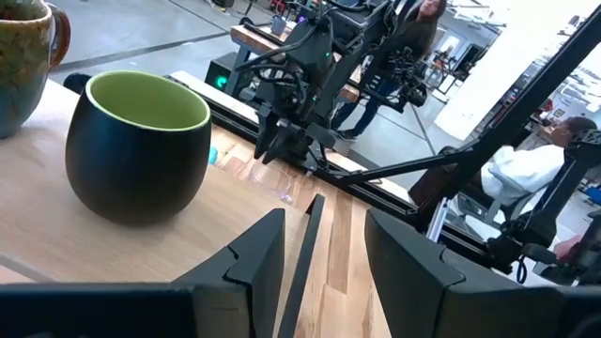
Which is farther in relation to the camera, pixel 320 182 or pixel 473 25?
pixel 473 25

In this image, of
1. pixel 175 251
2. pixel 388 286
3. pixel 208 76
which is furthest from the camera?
pixel 208 76

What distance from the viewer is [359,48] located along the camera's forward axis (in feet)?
1.743

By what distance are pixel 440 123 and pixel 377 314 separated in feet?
16.765

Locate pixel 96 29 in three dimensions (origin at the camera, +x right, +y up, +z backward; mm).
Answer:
(-2024, 1396, -2954)

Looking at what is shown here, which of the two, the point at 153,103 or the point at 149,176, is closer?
the point at 149,176

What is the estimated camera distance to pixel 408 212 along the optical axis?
78.5 cm

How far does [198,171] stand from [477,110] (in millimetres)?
5339

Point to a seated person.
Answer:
[526, 169]

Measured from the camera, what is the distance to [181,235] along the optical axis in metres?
0.275

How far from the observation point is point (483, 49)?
4.711 meters

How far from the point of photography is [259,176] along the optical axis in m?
0.659

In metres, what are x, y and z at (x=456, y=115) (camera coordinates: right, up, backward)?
(2.481, 0.896, -4.860)

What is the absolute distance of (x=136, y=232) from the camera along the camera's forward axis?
25.7 centimetres

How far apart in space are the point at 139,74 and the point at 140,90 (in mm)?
13

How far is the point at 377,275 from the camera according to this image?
92 mm

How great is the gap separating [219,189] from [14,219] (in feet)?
0.561

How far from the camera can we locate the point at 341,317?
465 mm
